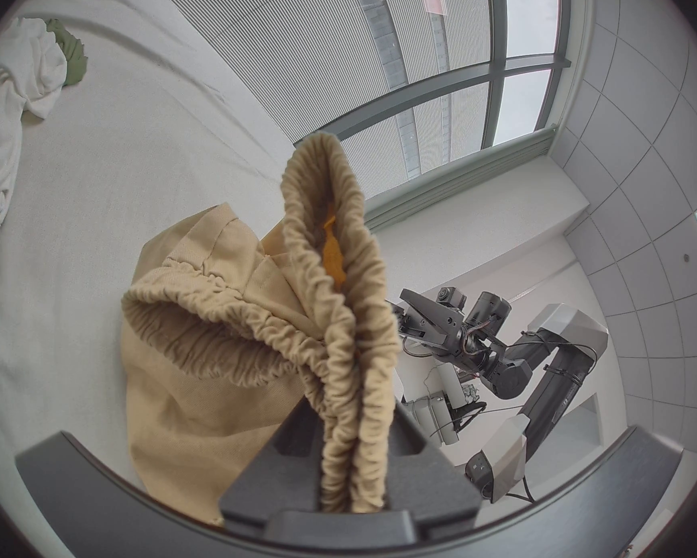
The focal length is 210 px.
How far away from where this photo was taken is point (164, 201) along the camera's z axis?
0.661 feet

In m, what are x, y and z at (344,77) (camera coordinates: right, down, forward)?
(-0.017, -1.142, 0.877)

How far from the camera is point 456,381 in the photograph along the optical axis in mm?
1915

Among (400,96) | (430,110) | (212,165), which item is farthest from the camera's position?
(430,110)

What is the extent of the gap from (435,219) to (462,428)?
7.546ft

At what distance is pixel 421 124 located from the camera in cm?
122.9

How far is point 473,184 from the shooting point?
1.807 m

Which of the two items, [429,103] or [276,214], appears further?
[429,103]

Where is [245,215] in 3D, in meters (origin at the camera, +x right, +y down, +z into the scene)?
(-0.202, -0.124, 0.372)

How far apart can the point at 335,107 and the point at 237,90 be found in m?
0.695

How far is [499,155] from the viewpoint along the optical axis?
4.951ft

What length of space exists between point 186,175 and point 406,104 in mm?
1348

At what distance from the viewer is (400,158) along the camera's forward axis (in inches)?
58.07

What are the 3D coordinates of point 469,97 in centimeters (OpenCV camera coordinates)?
(91.7, -133.0, 108.0)

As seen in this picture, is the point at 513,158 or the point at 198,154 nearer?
the point at 198,154

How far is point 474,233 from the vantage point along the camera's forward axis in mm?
1783

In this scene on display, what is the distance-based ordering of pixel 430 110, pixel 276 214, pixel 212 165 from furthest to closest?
pixel 430 110 → pixel 276 214 → pixel 212 165

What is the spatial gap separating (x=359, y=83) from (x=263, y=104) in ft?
1.896

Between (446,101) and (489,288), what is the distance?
2.019 metres

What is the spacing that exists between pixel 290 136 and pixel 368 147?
1.777ft

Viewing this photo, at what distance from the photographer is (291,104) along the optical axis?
3.067 ft

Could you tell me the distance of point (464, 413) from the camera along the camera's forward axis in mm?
1817

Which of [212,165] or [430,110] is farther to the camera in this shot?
[430,110]
